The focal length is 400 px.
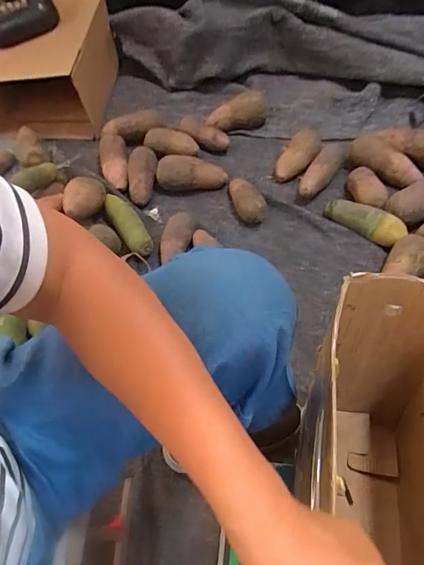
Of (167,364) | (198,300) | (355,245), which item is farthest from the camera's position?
(355,245)

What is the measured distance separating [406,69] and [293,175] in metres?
0.466

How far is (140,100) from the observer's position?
135.2 cm

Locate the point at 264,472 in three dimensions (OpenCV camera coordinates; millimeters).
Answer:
(32, 115, 227)

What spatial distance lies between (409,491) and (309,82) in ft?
3.807

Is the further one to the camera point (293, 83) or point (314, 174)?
point (293, 83)

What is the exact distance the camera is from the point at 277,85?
1.309 metres

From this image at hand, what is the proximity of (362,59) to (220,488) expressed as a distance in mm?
1269

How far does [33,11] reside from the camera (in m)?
1.163

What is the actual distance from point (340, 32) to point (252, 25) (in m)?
0.235

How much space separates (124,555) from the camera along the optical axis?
0.561 m

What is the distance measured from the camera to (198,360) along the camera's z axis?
269 millimetres

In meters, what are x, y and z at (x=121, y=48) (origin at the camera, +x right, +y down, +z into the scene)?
(-0.264, -0.652, 1.305)

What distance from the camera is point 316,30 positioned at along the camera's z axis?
1209mm

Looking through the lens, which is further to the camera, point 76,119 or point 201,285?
point 76,119

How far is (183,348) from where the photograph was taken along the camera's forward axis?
26.8cm

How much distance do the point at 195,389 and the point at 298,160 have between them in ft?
2.871

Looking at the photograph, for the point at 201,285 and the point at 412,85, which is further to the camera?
the point at 412,85

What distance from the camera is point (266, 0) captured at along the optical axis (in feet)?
4.041

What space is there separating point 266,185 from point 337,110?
1.020 feet

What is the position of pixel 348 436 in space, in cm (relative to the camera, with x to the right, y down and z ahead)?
(20.8, 23.9, 59.2)

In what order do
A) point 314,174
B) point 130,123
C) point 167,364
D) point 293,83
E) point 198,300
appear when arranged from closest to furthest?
point 167,364
point 198,300
point 314,174
point 130,123
point 293,83

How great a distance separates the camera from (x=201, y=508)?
0.603 meters
